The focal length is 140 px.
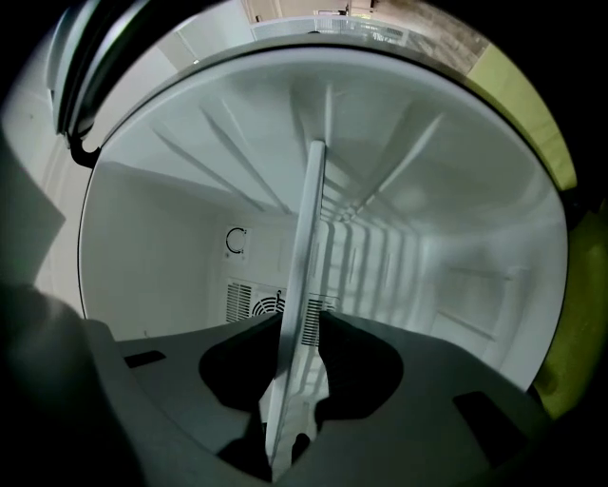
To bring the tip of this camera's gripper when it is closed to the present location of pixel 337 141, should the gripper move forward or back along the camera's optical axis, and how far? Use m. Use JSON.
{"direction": "back", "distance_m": 0.034}

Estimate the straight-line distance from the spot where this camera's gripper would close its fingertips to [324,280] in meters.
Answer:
0.131

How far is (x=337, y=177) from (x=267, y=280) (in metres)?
0.195

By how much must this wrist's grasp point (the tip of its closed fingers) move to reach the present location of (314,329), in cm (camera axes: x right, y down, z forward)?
(2.9, 10.1, 12.0)

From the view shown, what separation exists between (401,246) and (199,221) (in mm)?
334

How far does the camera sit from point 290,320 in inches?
2.71

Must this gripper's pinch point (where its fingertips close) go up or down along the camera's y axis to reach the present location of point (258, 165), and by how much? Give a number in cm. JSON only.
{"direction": "up", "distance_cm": 11.2}

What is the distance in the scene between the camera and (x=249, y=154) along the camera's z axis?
9.0 centimetres

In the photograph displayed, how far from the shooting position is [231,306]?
242 mm

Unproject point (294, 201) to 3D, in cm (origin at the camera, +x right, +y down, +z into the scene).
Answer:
(-0.9, -4.3, 15.2)

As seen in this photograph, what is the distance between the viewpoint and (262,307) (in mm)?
230

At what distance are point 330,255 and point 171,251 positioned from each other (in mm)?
237

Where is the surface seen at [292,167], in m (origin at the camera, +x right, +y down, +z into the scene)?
(-0.008, -0.055, 0.101)

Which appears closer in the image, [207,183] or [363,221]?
[207,183]

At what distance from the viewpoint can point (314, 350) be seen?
22.1 cm

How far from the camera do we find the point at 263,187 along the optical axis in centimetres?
13.1

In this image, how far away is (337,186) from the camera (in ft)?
0.386

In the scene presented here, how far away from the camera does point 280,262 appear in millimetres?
235

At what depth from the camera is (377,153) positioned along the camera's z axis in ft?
0.259

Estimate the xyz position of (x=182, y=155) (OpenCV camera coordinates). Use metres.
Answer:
(-0.093, -0.067, 0.083)

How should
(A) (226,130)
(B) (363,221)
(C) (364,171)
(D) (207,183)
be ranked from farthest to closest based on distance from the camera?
(B) (363,221), (D) (207,183), (C) (364,171), (A) (226,130)

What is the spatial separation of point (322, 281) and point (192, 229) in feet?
0.729

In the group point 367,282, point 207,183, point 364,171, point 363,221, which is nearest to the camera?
point 364,171

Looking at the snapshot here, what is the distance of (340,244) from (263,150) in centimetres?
18.0

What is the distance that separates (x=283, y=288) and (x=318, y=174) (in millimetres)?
200

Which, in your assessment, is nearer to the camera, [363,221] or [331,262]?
[363,221]

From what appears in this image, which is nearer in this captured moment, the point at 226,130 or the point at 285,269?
the point at 226,130
